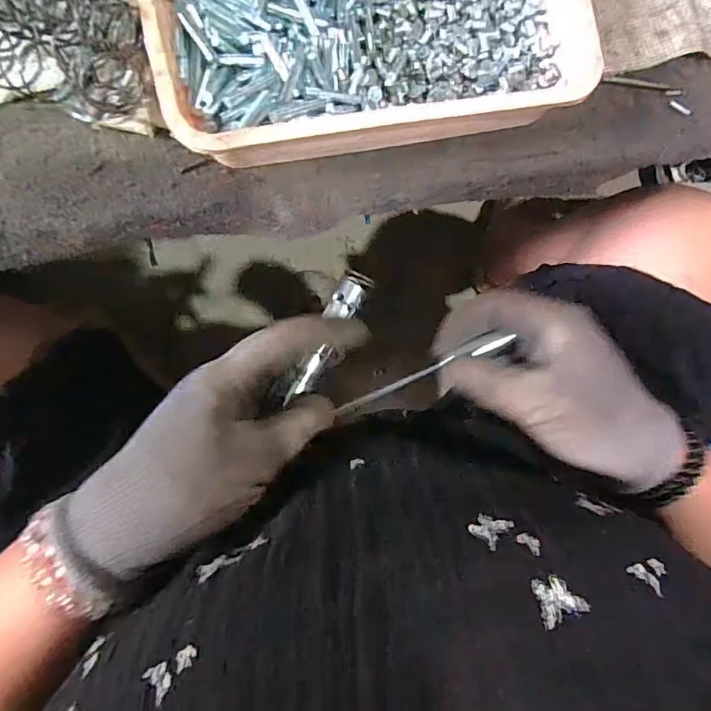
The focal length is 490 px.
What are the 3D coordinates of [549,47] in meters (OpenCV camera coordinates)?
(0.100, -0.159, 0.232)

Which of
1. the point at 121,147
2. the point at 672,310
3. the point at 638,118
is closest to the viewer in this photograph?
the point at 121,147

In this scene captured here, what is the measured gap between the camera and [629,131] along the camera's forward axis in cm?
25.9

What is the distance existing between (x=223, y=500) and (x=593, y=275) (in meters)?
0.32

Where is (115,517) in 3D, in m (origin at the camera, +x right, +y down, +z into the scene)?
(-0.100, 0.067, 0.220)

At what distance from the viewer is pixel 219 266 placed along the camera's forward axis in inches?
32.11

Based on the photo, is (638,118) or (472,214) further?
(472,214)

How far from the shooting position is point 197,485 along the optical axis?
226 millimetres

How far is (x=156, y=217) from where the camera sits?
0.24m

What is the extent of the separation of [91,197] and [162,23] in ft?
0.28

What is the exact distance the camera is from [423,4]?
232mm

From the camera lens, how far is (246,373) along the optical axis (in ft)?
0.80

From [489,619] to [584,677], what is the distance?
32 mm

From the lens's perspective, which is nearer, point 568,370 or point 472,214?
point 568,370

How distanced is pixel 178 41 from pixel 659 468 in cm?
30.5

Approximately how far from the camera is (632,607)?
173mm

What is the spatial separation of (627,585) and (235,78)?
26.1cm

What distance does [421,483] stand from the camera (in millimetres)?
244

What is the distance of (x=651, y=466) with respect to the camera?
245 millimetres

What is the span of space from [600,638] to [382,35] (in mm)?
272

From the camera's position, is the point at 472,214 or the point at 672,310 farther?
the point at 472,214

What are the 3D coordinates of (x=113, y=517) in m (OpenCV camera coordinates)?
(-0.101, 0.067, 0.220)

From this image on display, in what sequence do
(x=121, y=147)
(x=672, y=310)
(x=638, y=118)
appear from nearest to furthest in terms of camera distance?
(x=121, y=147), (x=638, y=118), (x=672, y=310)
